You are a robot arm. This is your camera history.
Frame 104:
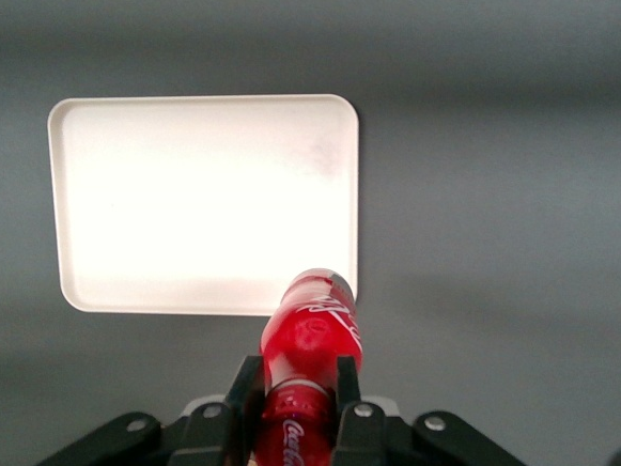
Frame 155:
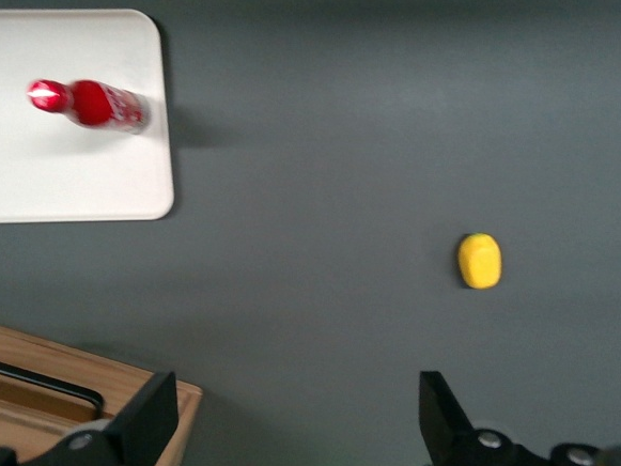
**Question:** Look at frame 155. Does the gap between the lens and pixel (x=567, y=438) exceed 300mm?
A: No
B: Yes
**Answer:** B

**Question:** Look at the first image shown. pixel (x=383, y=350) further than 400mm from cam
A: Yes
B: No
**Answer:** A

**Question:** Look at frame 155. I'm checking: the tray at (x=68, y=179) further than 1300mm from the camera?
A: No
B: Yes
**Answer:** A

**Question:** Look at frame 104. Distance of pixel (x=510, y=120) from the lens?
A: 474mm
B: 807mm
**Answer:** A

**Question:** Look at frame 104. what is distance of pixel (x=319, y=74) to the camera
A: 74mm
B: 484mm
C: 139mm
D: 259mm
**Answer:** B

